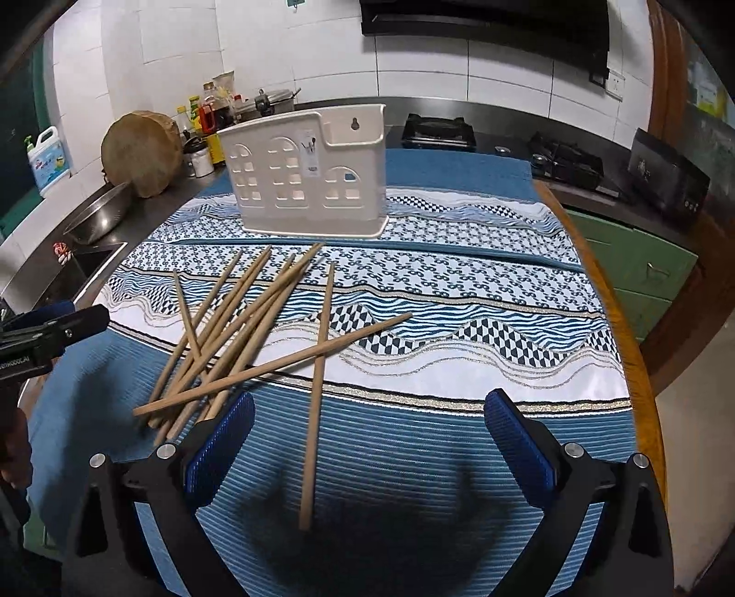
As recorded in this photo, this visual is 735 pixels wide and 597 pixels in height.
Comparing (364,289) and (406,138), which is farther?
(406,138)

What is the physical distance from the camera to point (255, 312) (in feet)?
0.784

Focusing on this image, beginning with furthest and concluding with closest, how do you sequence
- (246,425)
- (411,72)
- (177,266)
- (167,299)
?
1. (411,72)
2. (177,266)
3. (167,299)
4. (246,425)

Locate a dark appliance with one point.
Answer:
(666, 183)

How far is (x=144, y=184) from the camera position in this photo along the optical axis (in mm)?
612

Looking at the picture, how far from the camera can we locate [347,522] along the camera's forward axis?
13.3 cm

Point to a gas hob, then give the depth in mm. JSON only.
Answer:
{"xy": [564, 160], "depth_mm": 596}

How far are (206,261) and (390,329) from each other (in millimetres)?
254

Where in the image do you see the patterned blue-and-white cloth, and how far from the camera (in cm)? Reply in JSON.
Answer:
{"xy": [459, 302], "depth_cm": 24.1}

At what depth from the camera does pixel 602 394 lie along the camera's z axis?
6.44 inches

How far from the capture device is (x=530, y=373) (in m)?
0.187

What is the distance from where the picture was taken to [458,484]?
0.143 m

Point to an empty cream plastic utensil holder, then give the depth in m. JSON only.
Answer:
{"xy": [308, 177], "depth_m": 0.266}

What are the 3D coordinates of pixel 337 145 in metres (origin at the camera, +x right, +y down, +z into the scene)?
(-0.028, -0.160, 0.236)

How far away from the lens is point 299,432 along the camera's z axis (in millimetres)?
174

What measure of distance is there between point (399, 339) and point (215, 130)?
853mm

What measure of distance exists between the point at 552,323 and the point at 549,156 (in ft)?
2.364

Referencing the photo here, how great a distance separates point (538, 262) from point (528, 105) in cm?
92.8

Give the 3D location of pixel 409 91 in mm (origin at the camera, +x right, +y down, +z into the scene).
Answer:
(155, -807, 790)

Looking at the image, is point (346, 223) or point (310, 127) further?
point (346, 223)

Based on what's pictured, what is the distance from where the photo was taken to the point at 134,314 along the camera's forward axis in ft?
0.868
